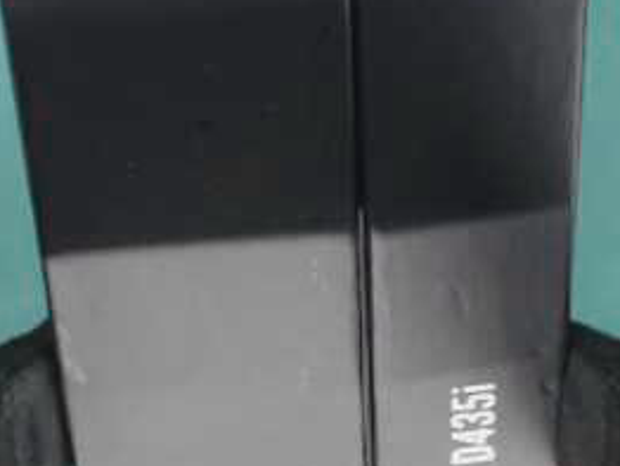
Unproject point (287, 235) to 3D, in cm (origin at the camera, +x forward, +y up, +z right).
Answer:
(14.2, 0.0, -0.2)

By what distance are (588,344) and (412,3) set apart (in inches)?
1.60

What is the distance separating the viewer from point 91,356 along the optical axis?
0.146 m

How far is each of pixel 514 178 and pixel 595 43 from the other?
0.765ft

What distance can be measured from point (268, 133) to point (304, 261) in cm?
1.4

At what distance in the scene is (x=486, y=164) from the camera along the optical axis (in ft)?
0.460

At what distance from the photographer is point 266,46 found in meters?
0.132

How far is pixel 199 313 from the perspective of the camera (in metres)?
0.145

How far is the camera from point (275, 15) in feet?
0.428

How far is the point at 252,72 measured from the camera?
0.436 feet

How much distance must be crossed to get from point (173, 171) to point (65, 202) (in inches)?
0.41

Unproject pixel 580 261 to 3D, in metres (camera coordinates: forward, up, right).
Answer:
(0.388, -0.007, 0.070)

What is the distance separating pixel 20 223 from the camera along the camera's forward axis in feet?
1.240

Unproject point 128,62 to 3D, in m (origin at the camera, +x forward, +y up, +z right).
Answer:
(0.131, 0.015, -0.016)

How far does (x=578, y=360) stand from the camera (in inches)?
5.87

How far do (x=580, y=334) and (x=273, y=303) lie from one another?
3.3 cm

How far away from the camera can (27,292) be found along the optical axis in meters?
0.385

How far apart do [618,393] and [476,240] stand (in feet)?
0.067
